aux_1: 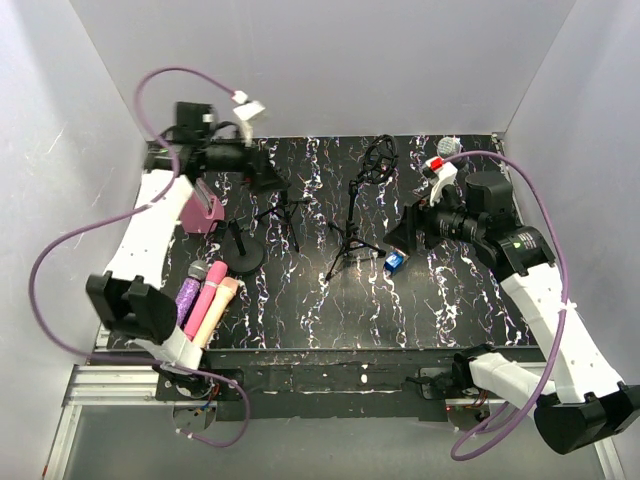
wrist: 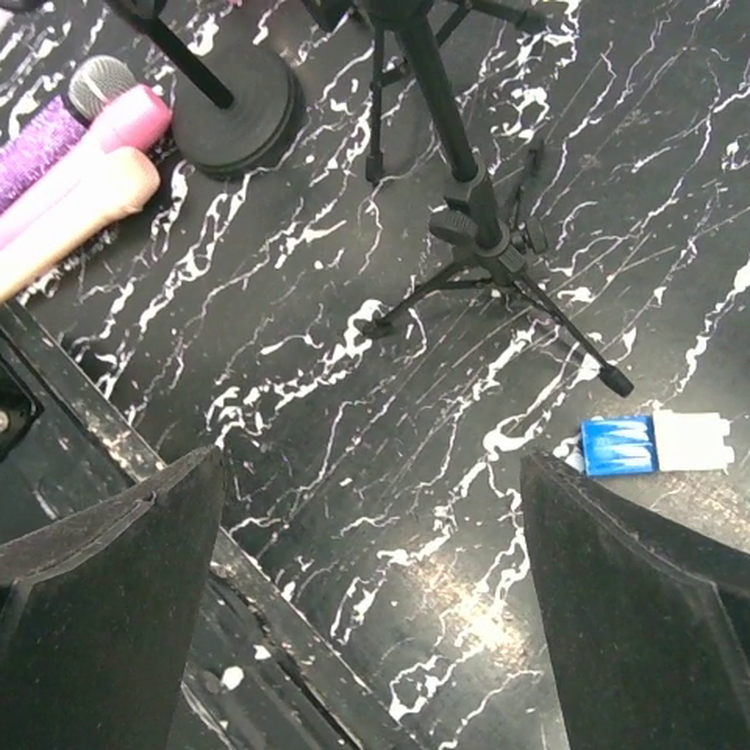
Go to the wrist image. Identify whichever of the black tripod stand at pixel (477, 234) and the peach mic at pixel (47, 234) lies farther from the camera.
peach mic

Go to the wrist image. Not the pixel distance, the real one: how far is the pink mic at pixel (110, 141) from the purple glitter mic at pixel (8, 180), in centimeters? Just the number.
12

